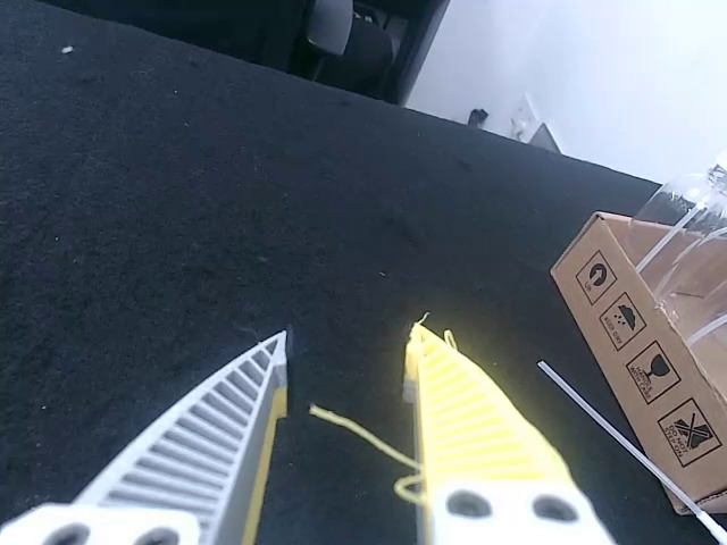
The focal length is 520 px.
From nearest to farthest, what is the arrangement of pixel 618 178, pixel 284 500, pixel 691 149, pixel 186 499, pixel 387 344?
pixel 186 499 → pixel 284 500 → pixel 387 344 → pixel 618 178 → pixel 691 149

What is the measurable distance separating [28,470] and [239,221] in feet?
0.511

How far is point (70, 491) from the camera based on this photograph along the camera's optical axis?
0.566 feet

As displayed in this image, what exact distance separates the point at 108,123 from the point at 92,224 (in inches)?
3.62

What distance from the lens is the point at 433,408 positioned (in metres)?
0.104

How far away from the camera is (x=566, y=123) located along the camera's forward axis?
1.391 metres

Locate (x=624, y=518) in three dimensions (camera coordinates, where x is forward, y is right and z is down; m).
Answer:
(0.227, 0.121, 0.111)

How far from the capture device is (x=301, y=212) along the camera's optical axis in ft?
1.022

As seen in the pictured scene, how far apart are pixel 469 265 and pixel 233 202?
149mm

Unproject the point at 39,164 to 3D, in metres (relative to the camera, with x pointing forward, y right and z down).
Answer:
(0.275, -0.165, -0.054)

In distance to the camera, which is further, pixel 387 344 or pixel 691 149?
pixel 691 149

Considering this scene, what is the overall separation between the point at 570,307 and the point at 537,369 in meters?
0.061

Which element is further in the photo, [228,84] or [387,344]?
[228,84]

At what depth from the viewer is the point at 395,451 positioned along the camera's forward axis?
0.218m

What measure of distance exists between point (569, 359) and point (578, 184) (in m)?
0.213

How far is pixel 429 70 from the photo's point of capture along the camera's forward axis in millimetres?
1742

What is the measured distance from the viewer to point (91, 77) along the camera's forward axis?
346mm

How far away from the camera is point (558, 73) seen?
1.445 m

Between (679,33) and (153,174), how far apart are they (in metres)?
1.163

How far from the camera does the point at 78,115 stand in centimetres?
31.4

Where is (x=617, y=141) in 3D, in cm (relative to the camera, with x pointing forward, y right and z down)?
(119.5, 61.7, -28.8)

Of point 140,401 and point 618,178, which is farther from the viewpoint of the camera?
point 618,178

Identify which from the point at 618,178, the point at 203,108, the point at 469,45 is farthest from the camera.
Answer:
the point at 469,45
